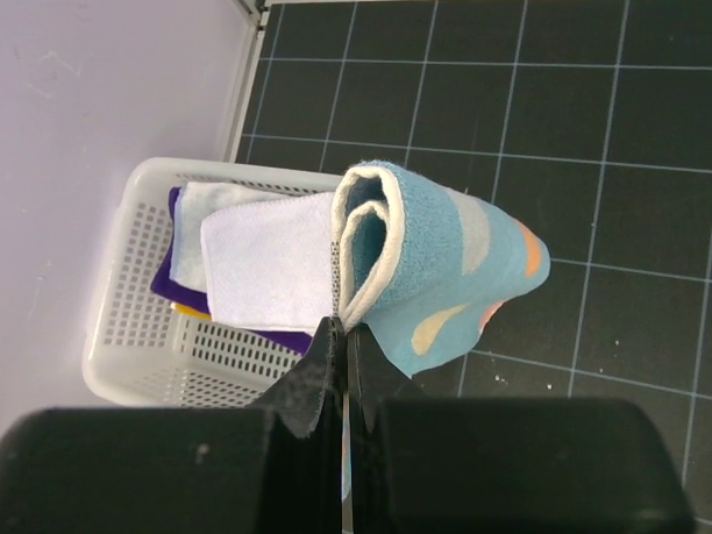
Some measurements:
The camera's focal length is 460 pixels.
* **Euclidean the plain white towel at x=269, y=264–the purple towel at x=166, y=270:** 144 millimeters.
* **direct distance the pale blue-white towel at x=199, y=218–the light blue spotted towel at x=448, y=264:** 381 millimeters.
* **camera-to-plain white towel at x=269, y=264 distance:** 450 millimeters.
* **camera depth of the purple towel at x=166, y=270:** 514 millimeters.
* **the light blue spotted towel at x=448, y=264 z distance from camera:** 146 millimeters.
